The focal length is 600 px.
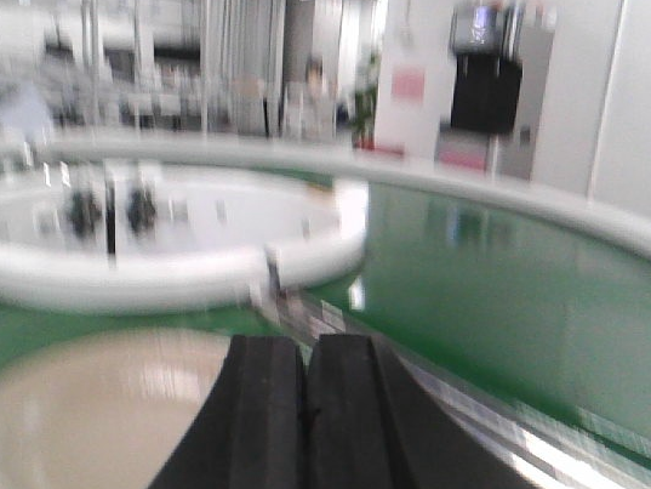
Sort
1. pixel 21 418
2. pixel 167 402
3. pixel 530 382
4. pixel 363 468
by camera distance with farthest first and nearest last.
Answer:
pixel 530 382
pixel 167 402
pixel 21 418
pixel 363 468

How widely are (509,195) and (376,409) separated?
4.223ft

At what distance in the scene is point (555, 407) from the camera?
1.706 ft

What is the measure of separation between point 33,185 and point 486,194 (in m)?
0.925

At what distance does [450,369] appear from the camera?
0.574 meters

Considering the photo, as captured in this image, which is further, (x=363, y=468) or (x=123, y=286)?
(x=123, y=286)

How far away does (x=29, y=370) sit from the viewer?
43.0 centimetres

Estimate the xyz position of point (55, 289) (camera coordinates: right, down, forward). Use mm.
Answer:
(-290, 48, 640)

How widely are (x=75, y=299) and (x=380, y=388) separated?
24.06 inches

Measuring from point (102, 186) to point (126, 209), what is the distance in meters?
0.061

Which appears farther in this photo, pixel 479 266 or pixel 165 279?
pixel 479 266

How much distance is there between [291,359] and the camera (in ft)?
0.344

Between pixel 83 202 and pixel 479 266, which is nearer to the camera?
pixel 479 266

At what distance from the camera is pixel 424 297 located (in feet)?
2.454

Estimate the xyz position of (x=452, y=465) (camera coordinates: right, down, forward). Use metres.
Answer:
(0.016, 0.029, 0.080)

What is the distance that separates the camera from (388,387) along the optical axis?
9.9cm

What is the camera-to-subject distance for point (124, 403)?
0.436 m

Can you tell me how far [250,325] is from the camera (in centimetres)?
64.8

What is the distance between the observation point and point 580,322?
70.4 centimetres

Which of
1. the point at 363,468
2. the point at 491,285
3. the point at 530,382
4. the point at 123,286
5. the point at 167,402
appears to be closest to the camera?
the point at 363,468

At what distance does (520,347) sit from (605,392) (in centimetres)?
9.6

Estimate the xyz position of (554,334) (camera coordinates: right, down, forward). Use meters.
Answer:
(0.245, 0.096, 0.665)

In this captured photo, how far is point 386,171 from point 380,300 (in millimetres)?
835
